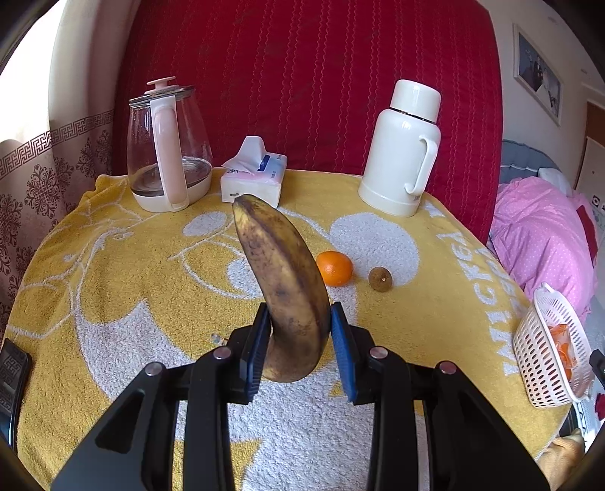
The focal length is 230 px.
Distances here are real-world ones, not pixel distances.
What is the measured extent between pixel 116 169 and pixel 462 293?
1097 mm

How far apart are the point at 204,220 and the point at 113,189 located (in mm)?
210

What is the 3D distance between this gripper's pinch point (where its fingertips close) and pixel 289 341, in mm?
24

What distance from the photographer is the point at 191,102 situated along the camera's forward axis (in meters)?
0.28

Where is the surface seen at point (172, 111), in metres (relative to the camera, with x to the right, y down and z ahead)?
(-0.152, -0.165, 0.210)

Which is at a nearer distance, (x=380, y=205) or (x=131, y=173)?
(x=131, y=173)

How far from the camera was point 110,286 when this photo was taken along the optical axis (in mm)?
191

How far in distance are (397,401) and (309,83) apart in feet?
2.73

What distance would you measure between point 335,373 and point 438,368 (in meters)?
0.12

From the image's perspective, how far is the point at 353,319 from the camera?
0.707 ft

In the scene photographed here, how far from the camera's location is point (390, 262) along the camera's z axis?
288 millimetres

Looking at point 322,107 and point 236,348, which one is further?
point 322,107

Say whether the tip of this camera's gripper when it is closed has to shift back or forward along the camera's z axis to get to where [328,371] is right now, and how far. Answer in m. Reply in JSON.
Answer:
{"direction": "forward", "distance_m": 0.041}

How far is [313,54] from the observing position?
1.917 feet

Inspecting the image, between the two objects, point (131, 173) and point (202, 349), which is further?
point (131, 173)

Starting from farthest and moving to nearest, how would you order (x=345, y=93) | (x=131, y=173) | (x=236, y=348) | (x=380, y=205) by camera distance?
(x=345, y=93)
(x=380, y=205)
(x=131, y=173)
(x=236, y=348)

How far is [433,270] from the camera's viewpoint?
0.931 ft

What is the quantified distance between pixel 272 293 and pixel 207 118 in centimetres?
75.7

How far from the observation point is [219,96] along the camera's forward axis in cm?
61.0

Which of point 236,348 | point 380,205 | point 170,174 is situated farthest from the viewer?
point 380,205

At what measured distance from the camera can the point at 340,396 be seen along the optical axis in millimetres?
154

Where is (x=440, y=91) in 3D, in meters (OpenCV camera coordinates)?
(0.577, -0.650, 0.659)

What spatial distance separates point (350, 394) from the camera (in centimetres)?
6.7

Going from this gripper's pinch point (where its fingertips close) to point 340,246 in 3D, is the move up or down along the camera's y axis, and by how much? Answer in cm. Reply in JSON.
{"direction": "up", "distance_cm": 3.9}

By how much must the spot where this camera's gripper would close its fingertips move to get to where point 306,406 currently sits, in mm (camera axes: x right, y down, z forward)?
(5, 83, 16)

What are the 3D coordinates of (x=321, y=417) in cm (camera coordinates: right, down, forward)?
(1.6, 12.5, 14.0)

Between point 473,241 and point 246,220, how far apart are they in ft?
1.56
